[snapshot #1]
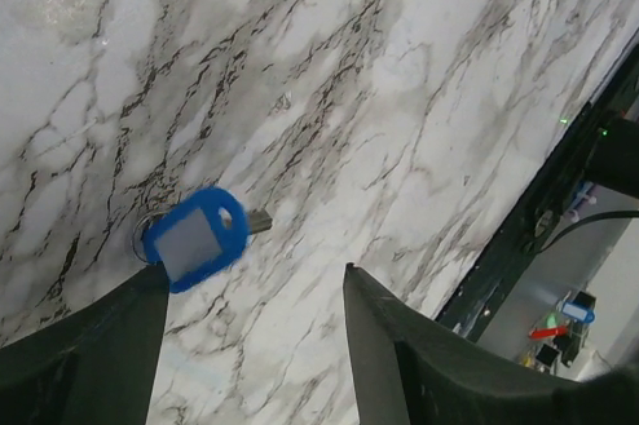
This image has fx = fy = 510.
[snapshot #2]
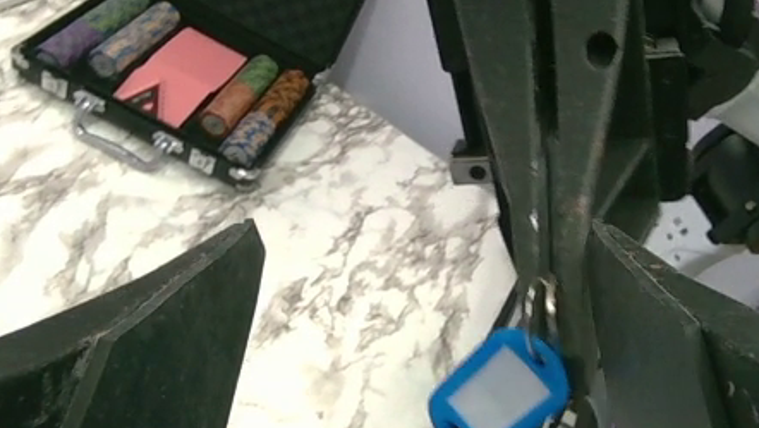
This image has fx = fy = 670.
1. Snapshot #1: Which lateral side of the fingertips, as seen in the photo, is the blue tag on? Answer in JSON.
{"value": "left"}
